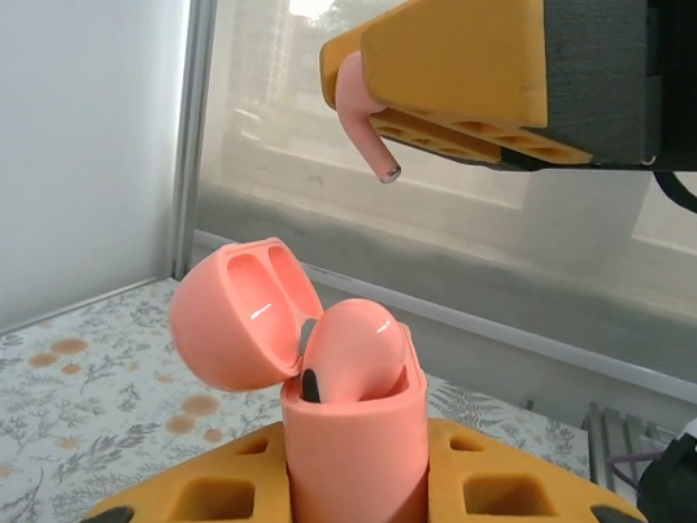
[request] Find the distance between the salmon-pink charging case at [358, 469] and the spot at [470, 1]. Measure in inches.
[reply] It comes to 3.6 in.
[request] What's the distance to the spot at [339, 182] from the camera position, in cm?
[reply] The depth is 86.3 cm.
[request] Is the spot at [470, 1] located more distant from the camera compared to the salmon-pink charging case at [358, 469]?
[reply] Yes.
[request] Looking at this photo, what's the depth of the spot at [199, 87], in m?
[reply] The camera is 0.849 m from the spot at [199, 87].
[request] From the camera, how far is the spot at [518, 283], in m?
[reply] About 0.790 m from the camera.
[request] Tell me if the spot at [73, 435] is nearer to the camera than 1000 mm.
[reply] Yes.
